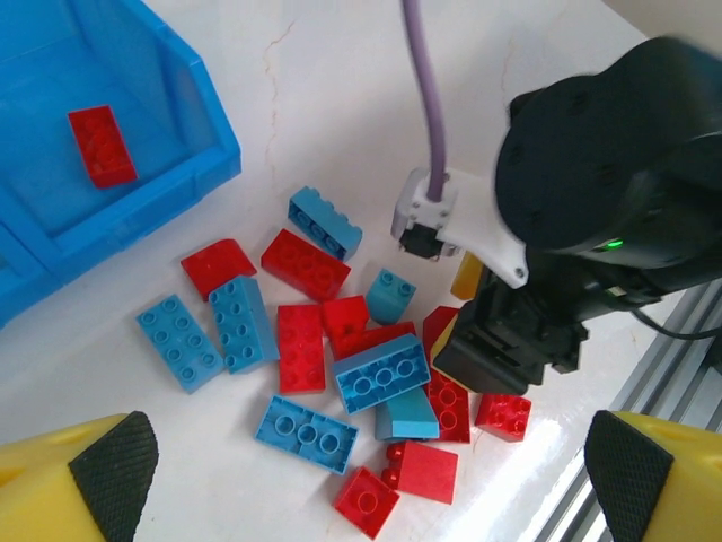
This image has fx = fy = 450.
Query: The lone red brick at (102, 145) is how far from the camera in millimeters? No need to be exact. Digits only.
Result: 346
Query: Do you think the spot at pixel (636, 189) or the spot at pixel (495, 360) is closer to the camera?
Result: spot at pixel (636, 189)
Query: In this picture, how far from the camera is the spot at pixel (704, 264) in millimeters? No need to be exact. Digits only.
Result: 176
